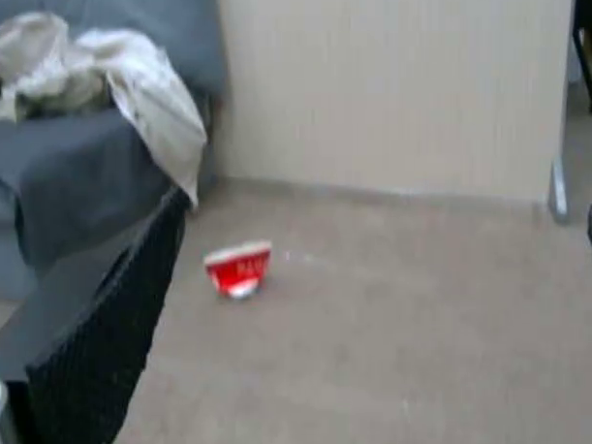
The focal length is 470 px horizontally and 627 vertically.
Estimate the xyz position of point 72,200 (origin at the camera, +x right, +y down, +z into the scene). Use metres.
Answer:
(-0.516, -0.038, 1.172)

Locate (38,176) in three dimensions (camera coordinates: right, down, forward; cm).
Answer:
(-55.5, -7.3, 110.1)

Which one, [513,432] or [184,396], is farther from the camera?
[184,396]

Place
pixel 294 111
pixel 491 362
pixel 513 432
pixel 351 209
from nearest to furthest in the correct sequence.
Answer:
pixel 513 432, pixel 491 362, pixel 351 209, pixel 294 111

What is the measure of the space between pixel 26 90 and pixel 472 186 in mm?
1294

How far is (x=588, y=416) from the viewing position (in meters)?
0.724

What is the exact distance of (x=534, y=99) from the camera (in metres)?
1.320

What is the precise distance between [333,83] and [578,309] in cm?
90.2

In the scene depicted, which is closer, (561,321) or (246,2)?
(561,321)

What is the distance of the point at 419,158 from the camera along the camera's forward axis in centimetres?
149.7

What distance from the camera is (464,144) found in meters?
1.430

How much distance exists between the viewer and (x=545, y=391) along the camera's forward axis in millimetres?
778

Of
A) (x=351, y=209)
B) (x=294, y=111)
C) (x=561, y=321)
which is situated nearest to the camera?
(x=561, y=321)

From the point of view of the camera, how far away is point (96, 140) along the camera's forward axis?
1.248 meters

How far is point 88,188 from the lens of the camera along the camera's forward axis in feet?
3.978

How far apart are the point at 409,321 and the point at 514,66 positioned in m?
0.724

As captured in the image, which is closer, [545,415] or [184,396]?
[545,415]

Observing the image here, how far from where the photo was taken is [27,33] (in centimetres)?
153.6

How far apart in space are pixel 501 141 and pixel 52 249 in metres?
1.222

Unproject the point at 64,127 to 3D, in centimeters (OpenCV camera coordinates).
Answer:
(-58.8, -18.2, 129.3)

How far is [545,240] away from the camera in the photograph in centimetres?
120.7

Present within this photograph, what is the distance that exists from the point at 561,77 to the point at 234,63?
1041 mm

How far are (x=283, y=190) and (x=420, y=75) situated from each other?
53.6cm
